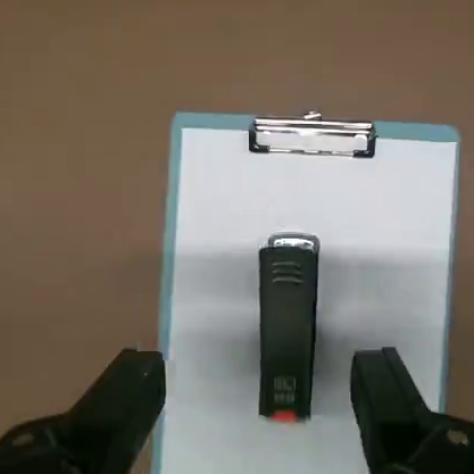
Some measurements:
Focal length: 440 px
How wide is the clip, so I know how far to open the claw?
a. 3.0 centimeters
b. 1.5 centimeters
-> a. 3.0 centimeters
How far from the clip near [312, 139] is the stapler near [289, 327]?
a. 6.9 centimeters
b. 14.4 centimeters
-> b. 14.4 centimeters
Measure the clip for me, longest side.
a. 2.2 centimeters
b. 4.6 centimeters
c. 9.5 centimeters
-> c. 9.5 centimeters
